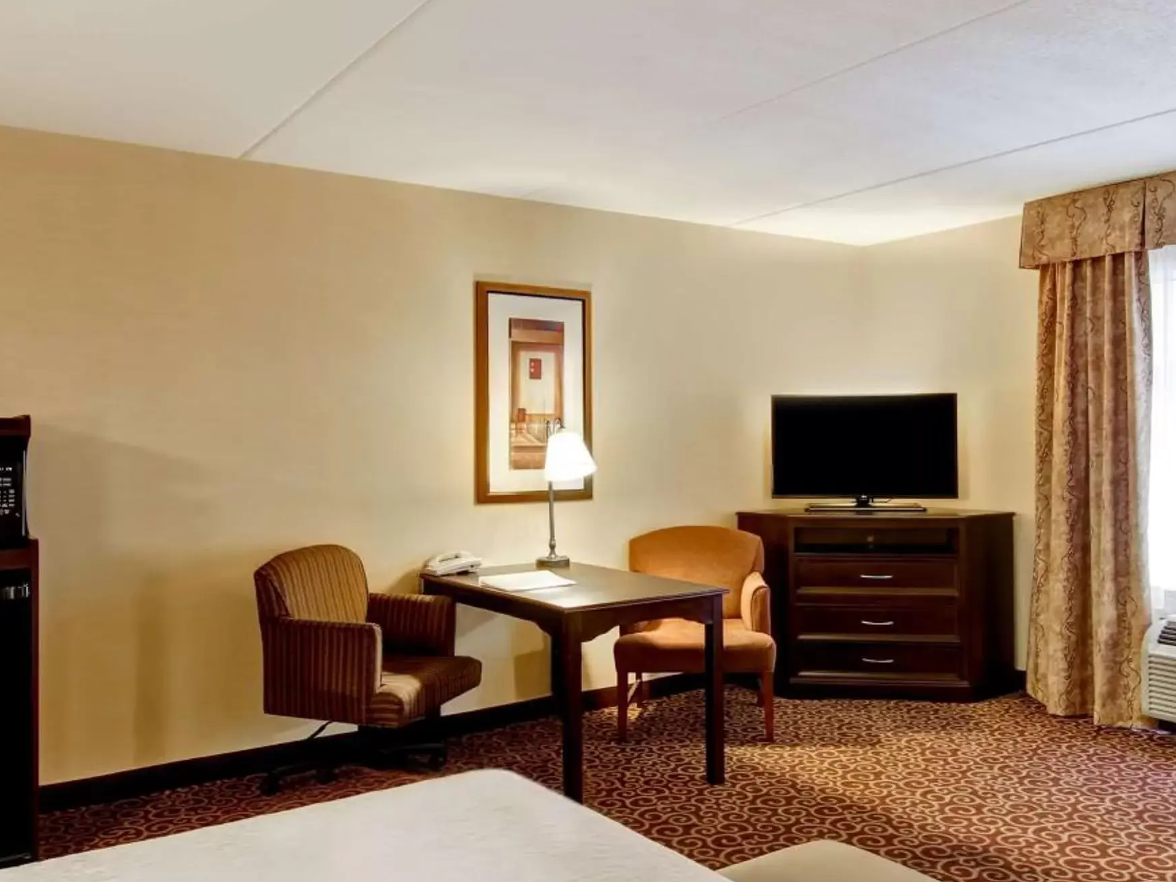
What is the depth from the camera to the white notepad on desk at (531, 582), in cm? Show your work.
Opposite edges: (480, 584), (568, 578)
Actual size across the view ≈ 37.3 cm
Apparent size = √((568 - 480)² + (584 - 578)²) = 88 px
Focal length ≈ 1040 px
Depth = focal length · actual size / apparent size = 1040 · 37.3 / 88 = 440.8 cm
